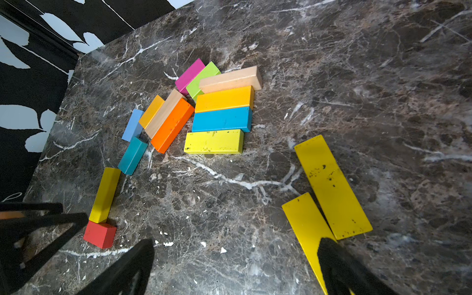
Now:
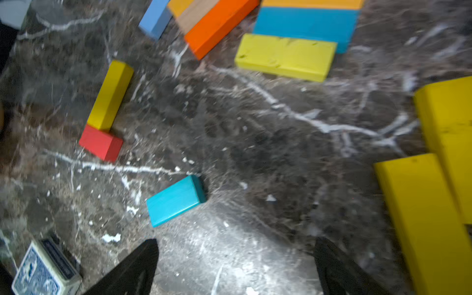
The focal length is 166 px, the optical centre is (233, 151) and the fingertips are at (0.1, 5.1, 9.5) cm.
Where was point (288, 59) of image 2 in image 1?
[214, 145]
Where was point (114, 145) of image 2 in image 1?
[109, 233]
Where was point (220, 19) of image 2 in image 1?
[171, 126]
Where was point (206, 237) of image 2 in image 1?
out of view
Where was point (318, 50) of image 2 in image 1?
[231, 135]
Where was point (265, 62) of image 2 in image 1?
[201, 149]
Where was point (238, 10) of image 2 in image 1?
[181, 118]
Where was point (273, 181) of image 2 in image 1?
[223, 235]
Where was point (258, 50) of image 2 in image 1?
[196, 142]
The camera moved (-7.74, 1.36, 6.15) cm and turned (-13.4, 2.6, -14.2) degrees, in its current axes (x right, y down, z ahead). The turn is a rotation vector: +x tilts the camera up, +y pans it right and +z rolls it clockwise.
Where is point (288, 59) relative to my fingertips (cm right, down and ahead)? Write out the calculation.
Same point in image 1: (214, 145)
Lens distortion: small
With the camera's turn undone = (214, 145) rotated by (13.4, -2.6, 14.2) degrees = (213, 100)
Shift in x = 213 - 288 = -75 px
Pixels from centre = 213 - 233 = -20 px
Depth = (focal length · move right - pixels from centre · move ahead) / shift = (166 · (-7.74) - (-20) · 6.15) / (-75) = (-1284.84 - (-123)) / (-75) = -1161.84 / (-75) = 15.5 cm
Right of the camera ≈ 5.2 cm
Down from the camera ≈ -8.0 cm
From the fingertips = (right, down, depth) - fingertips = (5.2, -8.0, 15.5) - (0.1, 5.1, 9.5) = (5.1, -13.1, 6.0) cm
Is that point where the fingertips would close? no
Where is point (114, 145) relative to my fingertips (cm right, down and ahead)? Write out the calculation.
Same point in image 1: (109, 233)
Lens distortion: small
With the camera's turn undone = (109, 233) rotated by (13.4, -2.6, 14.2) degrees = (94, 160)
Shift in x = 94 - 114 = -20 px
Pixels from centre = 94 - 233 = -139 px
Depth = (focal length · move right - pixels from centre · move ahead) / shift = (166 · (-7.74) - (-139) · 6.15) / (-20) = (-1284.84 - (-854.85)) / (-20) = -429.99 / (-20) = 21.5 cm
Right of the camera = (x - centre x) · depth / focal length = (114 - 233) · 21.5 / 166 = -15.4 cm
Down from the camera = (y - centre y) · depth / focal length = (145 - 151) · 21.5 / 166 = -0.8 cm
From the fingertips = (right, down, depth) - fingertips = (-15.4, -0.8, 21.5) - (0.1, 5.1, 9.5) = (-15.5, -5.9, 12.0) cm
Is that point where the fingertips would close? no
